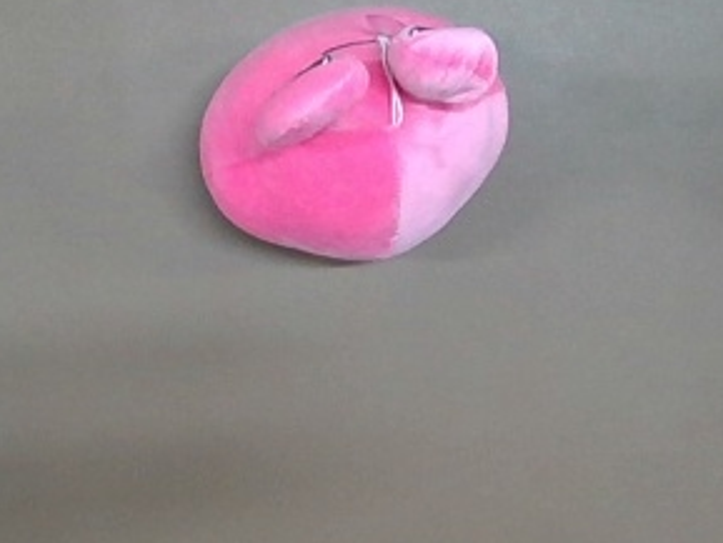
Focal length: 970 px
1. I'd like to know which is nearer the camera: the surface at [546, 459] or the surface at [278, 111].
the surface at [278, 111]
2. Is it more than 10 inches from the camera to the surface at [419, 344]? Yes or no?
yes
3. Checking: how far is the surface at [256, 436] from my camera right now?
27.1 inches
